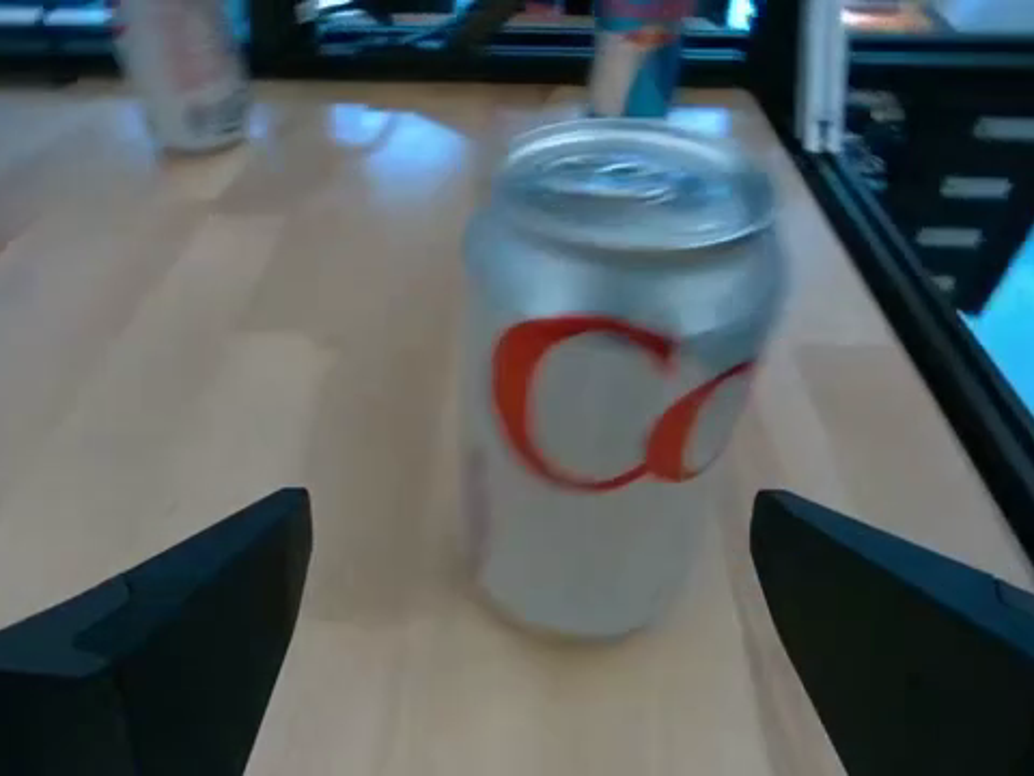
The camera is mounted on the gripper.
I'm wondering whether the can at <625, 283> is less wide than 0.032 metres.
no
